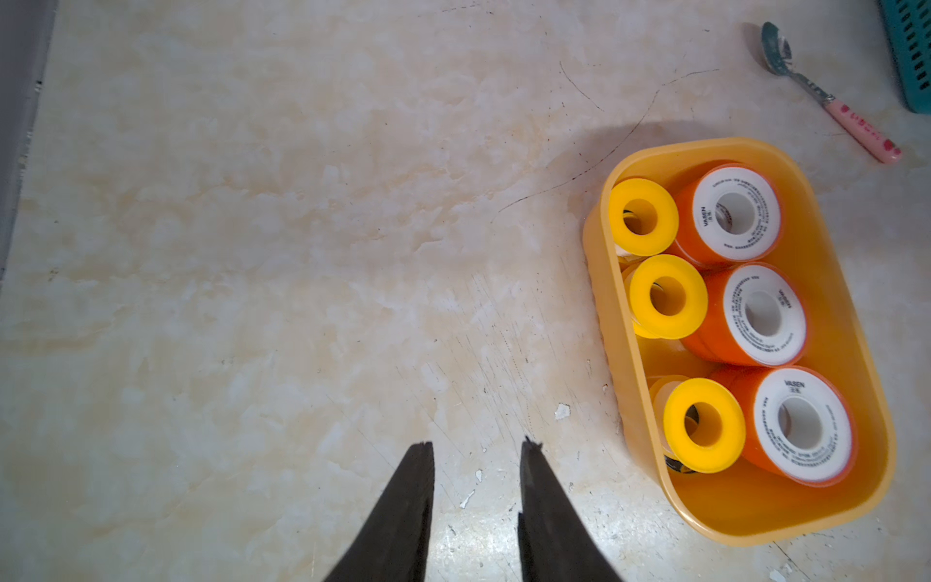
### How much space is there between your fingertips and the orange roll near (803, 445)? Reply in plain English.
Roughly 26.3 cm.

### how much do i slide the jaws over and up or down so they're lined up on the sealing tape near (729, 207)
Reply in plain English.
Move 20.3 cm right and 2.1 cm up to align with the sealing tape near (729, 207).

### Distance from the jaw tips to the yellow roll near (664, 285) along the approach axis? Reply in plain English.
Estimated 15.6 cm.

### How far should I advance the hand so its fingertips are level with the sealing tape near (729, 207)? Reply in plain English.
About 18.8 cm, forward only.

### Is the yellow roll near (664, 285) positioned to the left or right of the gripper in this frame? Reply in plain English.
It's right for the yellow roll near (664, 285).

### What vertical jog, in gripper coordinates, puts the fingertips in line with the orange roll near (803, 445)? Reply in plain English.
In the gripper's frame, the vertical correction needed to align with the orange roll near (803, 445) is 10.4 cm down.

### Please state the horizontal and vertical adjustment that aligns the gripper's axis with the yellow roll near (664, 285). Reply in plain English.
The sideways and vertical offset from the gripper's axis to the yellow roll near (664, 285) is 14.8 cm right and 2.6 cm down.

